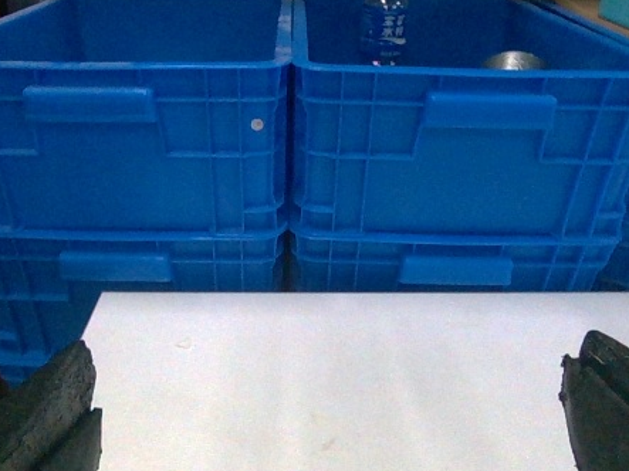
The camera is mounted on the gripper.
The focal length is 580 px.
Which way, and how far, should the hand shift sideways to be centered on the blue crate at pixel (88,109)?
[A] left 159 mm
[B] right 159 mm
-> [A] left 159 mm
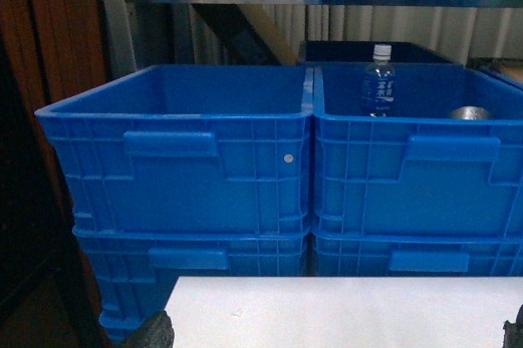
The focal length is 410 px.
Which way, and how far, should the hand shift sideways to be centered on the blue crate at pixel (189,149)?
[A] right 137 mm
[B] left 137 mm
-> [B] left 137 mm
